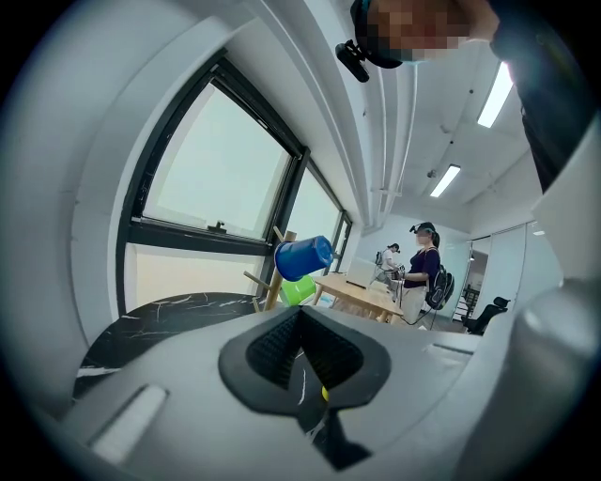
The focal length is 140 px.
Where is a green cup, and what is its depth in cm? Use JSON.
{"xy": [293, 293], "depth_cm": 28.7}
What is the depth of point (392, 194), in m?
1.762
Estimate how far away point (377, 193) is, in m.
2.011
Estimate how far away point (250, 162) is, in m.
0.812
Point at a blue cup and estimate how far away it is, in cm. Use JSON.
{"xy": [297, 259], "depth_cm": 21.0}
